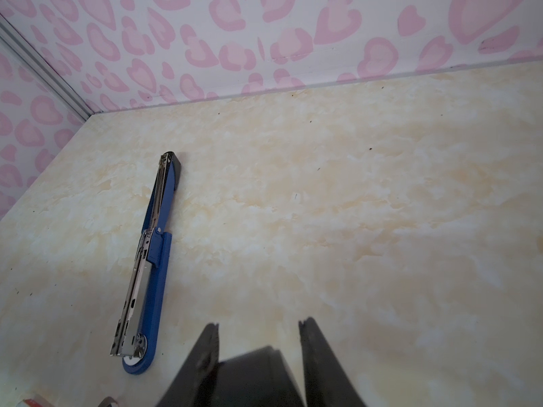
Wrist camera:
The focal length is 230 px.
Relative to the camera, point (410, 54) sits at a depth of 36.6 centimetres.
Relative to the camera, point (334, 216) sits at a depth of 26.6 centimetres.
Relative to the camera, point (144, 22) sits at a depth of 42.0 centimetres.
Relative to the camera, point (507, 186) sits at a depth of 23.7 centimetres.
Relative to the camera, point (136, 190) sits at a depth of 38.9 centimetres.
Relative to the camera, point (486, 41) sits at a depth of 33.4 centimetres.
